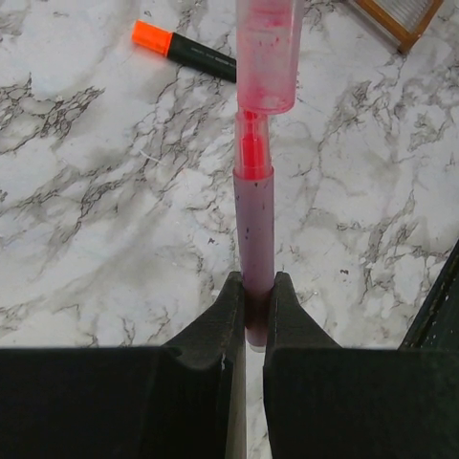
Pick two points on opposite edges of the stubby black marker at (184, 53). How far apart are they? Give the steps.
Real size ≈ 2.7 cm
Opposite edges: (179, 64), (191, 39)
Size in pixels = √((191 - 179)² + (64 - 39)²) = 28 px
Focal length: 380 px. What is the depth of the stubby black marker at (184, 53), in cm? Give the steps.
Distance from the camera = focal length · real size / size in pixels = 380 · 2.7 / 28 = 36.6 cm
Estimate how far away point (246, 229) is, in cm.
10.8
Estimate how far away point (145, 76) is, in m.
0.359
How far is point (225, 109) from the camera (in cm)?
38.1
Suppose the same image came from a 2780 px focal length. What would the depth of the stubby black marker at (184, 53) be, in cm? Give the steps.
Distance from the camera = focal length · real size / size in pixels = 2780 · 2.7 / 28 = 268.1 cm
